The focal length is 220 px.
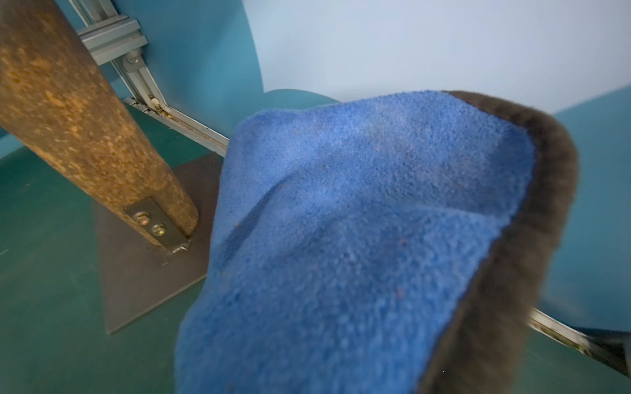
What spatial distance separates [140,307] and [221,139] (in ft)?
0.716

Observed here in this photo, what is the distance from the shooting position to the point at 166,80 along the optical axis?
0.338m

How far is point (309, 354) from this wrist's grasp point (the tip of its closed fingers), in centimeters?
3.9

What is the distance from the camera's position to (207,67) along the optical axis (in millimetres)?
261

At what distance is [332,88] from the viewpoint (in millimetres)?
181

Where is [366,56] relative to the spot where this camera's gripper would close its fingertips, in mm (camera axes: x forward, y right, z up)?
(56, 34, 134)

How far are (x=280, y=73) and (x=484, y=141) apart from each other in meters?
0.175

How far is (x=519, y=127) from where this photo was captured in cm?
7.6

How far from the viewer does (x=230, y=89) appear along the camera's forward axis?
0.263m

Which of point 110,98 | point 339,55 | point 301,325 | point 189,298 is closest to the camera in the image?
point 301,325

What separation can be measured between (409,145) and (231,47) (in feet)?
0.673

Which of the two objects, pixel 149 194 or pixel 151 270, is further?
pixel 151 270

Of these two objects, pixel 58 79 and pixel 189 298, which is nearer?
pixel 58 79

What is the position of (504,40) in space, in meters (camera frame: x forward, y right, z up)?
(0.112, 0.096, 0.069)

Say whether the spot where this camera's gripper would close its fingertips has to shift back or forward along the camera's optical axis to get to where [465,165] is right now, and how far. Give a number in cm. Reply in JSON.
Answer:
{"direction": "back", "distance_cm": 1.9}

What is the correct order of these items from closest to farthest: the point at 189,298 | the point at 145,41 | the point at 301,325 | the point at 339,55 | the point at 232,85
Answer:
the point at 301,325 → the point at 339,55 → the point at 189,298 → the point at 232,85 → the point at 145,41

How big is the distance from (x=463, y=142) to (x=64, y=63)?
0.175 metres

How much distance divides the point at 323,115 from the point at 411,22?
2.82 inches

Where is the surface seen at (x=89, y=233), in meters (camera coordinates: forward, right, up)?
(0.243, -0.249, -0.048)

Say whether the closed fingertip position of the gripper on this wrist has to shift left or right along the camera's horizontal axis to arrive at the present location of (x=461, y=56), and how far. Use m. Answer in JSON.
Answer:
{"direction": "right", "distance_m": 0.082}

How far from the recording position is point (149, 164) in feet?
0.520

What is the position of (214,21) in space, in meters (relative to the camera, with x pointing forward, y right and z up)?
(0.208, -0.095, 0.145)

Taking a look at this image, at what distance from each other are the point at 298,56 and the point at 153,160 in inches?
5.28

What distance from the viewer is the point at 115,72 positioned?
0.311 metres

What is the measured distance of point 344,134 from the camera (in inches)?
4.62

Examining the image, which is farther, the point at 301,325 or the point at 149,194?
the point at 149,194

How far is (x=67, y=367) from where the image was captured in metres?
0.182
